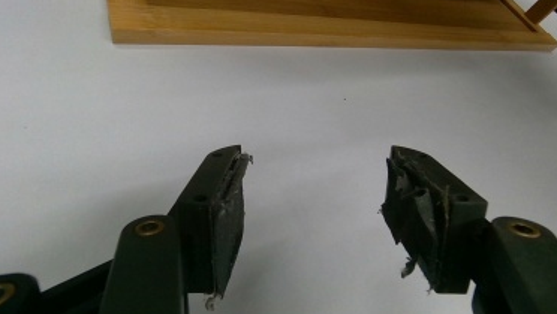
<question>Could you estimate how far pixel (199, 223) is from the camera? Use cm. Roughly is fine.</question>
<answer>The camera is 7 cm from pixel (199, 223).</answer>
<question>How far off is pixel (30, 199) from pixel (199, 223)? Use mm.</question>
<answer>Looks like 90 mm.</answer>
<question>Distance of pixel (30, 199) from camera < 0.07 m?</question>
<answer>Nope.</answer>
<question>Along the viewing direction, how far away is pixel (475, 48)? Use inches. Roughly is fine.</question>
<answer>The depth is 13 in.</answer>
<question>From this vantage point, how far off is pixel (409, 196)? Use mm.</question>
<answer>Close to 89 mm.</answer>
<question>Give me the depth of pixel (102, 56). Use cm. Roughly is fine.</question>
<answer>That's 17 cm.</answer>
